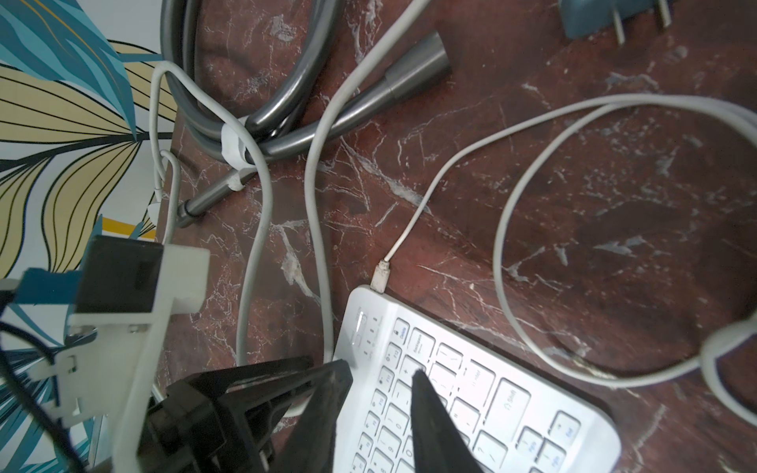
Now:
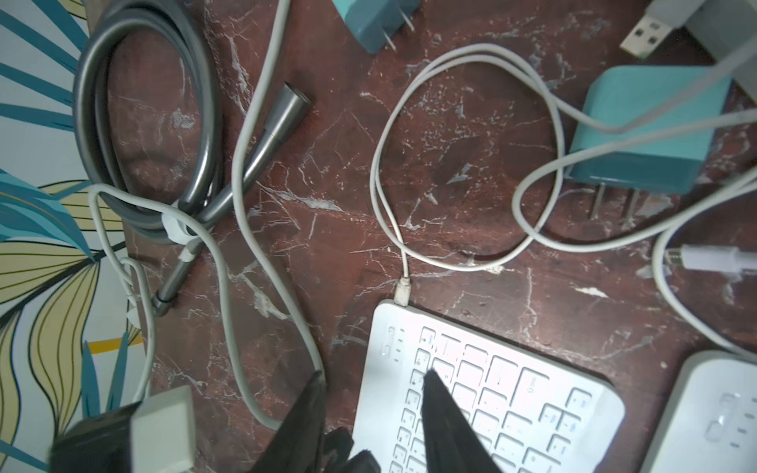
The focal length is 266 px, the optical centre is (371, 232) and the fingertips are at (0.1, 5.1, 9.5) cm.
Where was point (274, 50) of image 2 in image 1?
out of view
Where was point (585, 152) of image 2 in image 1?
out of view
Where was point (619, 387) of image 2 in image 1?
out of view
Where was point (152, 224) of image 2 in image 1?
[209, 130]
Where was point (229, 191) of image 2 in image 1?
[310, 133]
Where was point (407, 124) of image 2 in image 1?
[573, 150]
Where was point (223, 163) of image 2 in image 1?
[309, 97]
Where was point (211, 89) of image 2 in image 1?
[334, 8]
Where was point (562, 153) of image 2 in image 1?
out of view
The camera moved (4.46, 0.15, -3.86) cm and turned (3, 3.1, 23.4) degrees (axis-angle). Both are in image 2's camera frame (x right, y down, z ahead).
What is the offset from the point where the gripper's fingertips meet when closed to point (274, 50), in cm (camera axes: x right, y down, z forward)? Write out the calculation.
In image 1: out of view, so can't triangulate
Depth ≈ 18.7 cm
Right of the camera ≈ -6.8 cm
Down from the camera ≈ -12.0 cm
Offset = (right, down, depth) - fingertips = (-6.8, -12.0, 18.7) - (0.1, 5.1, 9.5) = (-6.9, -17.1, 9.2) cm
Between the fingers? no
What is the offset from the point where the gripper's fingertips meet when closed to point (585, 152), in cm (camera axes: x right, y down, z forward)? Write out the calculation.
In image 1: out of view, so can't triangulate
Depth ≈ 11.5 cm
Right of the camera ≈ 9.3 cm
Down from the camera ≈ -3.2 cm
Offset = (right, down, depth) - fingertips = (9.3, -3.2, 11.5) - (0.1, 5.1, 9.5) = (9.2, -8.3, 2.0) cm
Between the fingers? no
